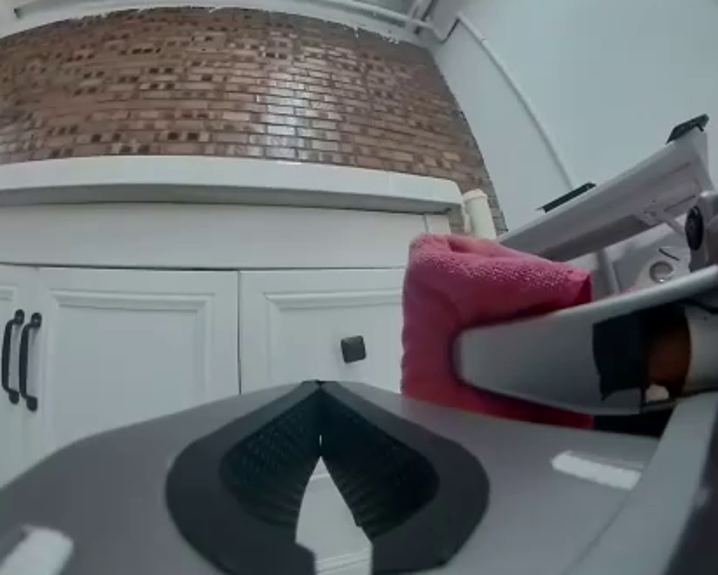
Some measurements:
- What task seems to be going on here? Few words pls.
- Handling a cloth, possibly for wiping
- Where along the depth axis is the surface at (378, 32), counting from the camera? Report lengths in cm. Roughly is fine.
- 151cm
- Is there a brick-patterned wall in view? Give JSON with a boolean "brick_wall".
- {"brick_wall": true}
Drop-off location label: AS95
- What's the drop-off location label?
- The drop-off location label is AS95.
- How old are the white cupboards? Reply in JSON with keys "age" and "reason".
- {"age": null, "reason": "can't tell the age from a photo"}
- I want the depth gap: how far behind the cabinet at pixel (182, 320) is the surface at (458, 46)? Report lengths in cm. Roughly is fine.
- 116cm
